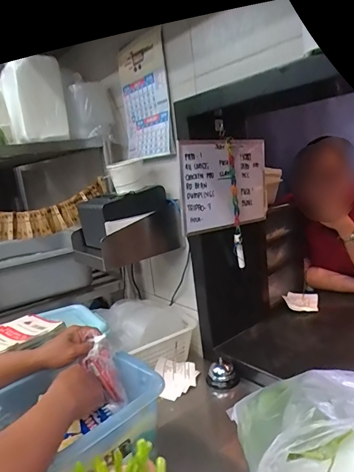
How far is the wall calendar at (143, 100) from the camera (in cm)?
99.3
